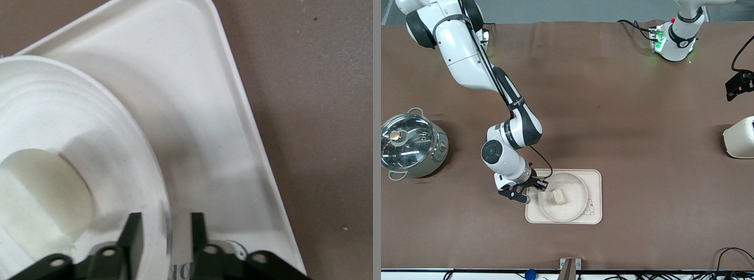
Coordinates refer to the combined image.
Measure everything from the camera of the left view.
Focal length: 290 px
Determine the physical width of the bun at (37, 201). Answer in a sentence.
Side to side, the width of the bun at (37, 201) is about 6.0cm.

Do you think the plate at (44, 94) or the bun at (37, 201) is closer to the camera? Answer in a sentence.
In this photo, of the plate at (44, 94) and the bun at (37, 201), the one closer to the camera is the bun.

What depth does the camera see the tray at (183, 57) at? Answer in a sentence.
Seen from the camera, the tray at (183, 57) lies at a depth of 16.6cm.

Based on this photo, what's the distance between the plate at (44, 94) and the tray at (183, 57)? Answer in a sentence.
The distance from the plate at (44, 94) to the tray at (183, 57) is 9.3cm.

